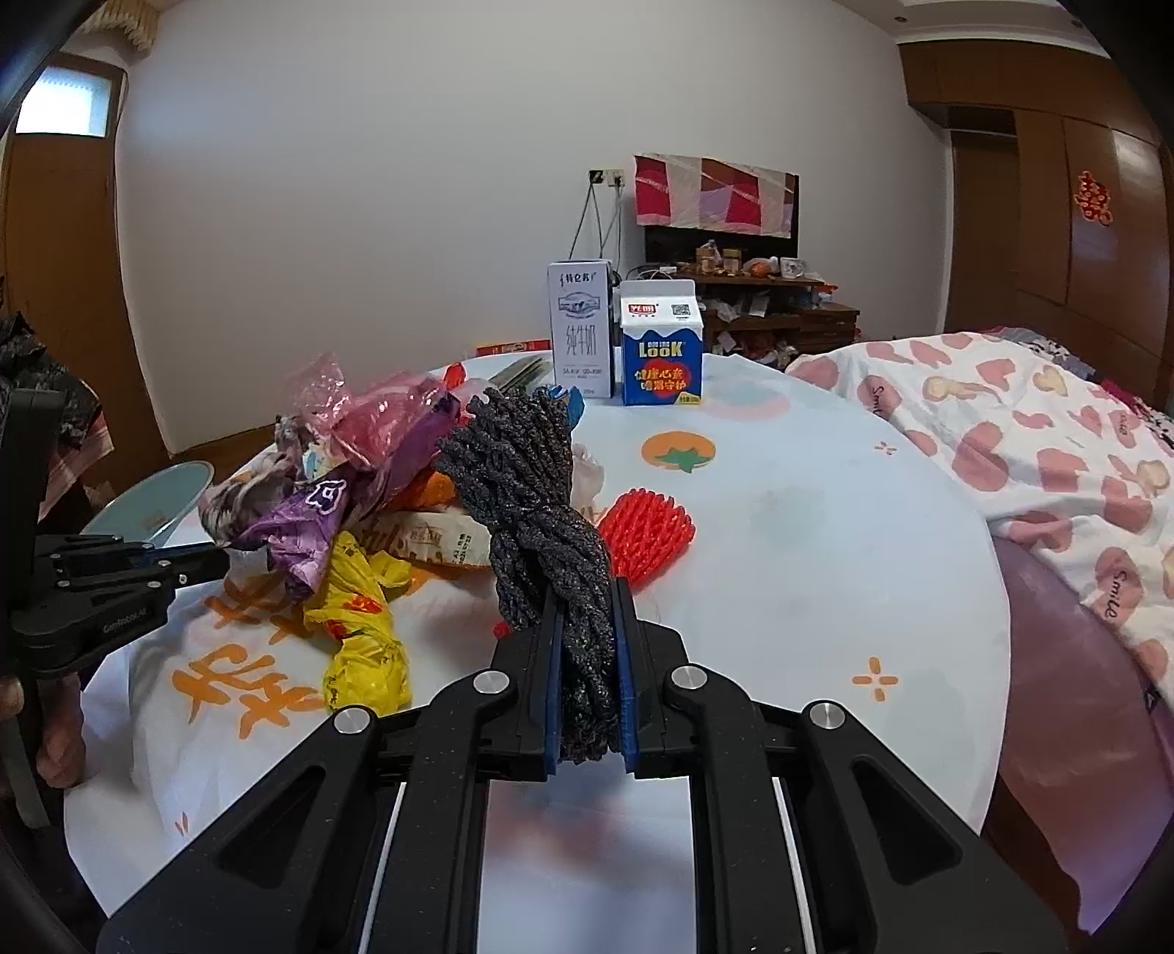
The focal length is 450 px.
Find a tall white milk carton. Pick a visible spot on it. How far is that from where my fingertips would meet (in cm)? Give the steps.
Where the fingertips would meet: at (584, 605), depth: about 12.9 cm
Tall white milk carton: at (577, 286), depth: about 38.2 cm
Ahead = object depth - fingertip depth = 38.2 - 12.9 = 25.3 cm
Right of the fingertips: about -0.4 cm
Down from the fingertips: about -21.1 cm
Total distance = sqrt(ahead^2 + right^2 + down^2) = sqrt(25.3^2 + (-0.4)^2 + (-21.1)^2) = 32.9 cm
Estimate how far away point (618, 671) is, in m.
0.083
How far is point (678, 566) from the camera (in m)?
0.221
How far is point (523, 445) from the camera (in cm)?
14.2
